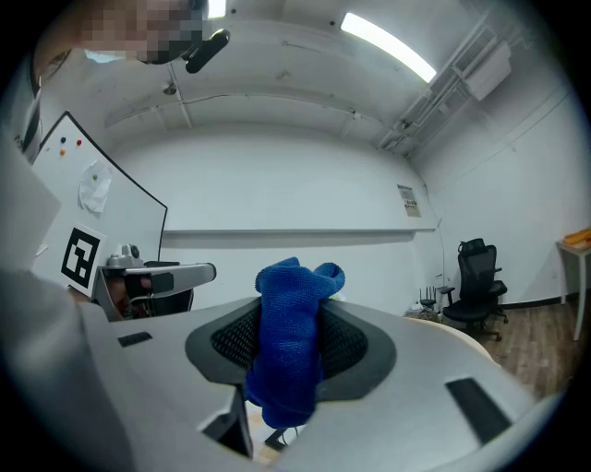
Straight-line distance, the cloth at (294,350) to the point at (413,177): 3.19 metres.
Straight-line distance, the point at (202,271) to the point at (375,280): 1.80 metres.
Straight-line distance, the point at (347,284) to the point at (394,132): 2.51 metres.
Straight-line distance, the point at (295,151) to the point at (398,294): 2.28 metres.
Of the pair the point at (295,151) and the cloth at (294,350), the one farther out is the point at (295,151).
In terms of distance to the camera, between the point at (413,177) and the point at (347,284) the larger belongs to the point at (413,177).
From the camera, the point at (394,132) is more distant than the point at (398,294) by 0.25 metres.
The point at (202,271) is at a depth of 0.14 metres.
